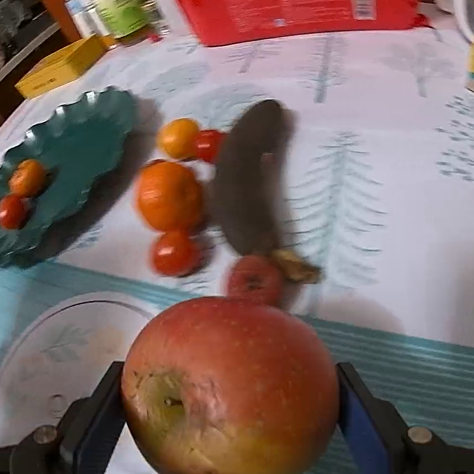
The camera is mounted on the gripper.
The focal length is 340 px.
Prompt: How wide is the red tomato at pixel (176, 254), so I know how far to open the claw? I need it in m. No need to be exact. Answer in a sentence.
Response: The true width of the red tomato at pixel (176, 254) is 0.03 m.

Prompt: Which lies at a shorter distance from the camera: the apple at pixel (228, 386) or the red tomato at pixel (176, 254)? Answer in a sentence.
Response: Of the two, the apple at pixel (228, 386) and the red tomato at pixel (176, 254), the one nearest the camera is the apple.

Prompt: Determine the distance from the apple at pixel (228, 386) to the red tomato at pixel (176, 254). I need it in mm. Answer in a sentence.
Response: The distance separating the apple at pixel (228, 386) and the red tomato at pixel (176, 254) is roughly 118 mm.

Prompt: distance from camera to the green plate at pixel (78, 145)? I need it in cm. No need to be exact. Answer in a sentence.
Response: From the lens, the green plate at pixel (78, 145) is about 33 cm away.

